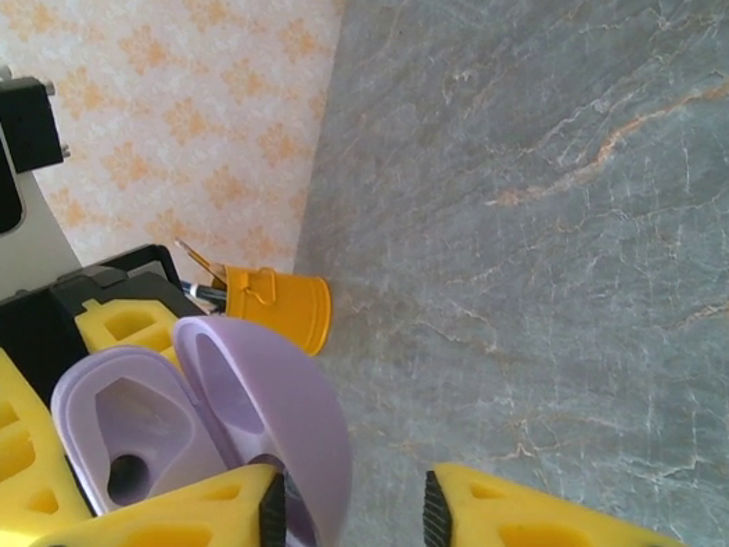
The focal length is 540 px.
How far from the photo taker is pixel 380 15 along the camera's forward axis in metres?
0.59

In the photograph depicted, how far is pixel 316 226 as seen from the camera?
66.3 cm

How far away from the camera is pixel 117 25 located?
64.2cm

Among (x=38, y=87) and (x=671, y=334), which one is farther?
(x=671, y=334)

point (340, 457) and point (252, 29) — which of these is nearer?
point (340, 457)

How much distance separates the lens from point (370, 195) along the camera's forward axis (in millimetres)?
549

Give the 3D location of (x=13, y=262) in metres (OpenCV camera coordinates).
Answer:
(-0.098, -0.003, 0.149)

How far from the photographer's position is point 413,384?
436 mm

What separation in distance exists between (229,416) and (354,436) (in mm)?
436

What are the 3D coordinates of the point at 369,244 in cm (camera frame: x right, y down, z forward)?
(0.5, -2.9, 53.7)

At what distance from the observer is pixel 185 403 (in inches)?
3.62

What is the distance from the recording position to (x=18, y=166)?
0.475 ft

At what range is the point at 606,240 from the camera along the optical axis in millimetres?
296

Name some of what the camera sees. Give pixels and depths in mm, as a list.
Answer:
- lid [272,421]: 82 mm
- small orange bucket [279,310]: 565 mm
- empty sockets [126,435]: 90 mm

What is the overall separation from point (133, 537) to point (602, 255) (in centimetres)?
28.4

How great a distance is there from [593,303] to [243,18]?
1.984 ft

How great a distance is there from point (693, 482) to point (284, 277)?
424 millimetres

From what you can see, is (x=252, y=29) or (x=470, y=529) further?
(x=252, y=29)
